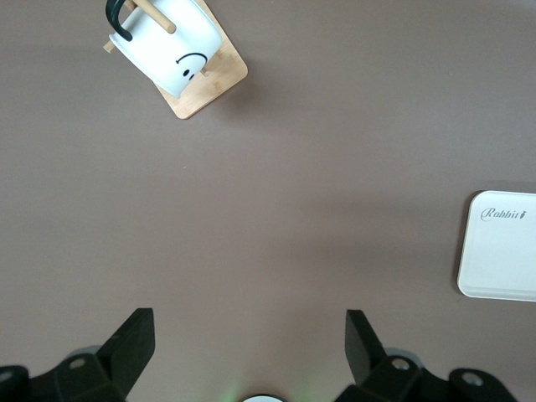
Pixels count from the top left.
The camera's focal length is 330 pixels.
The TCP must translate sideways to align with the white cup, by 9.5 centimeters to the left.
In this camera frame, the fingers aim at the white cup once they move up.
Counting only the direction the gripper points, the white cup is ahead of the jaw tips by 19.3 centimeters.
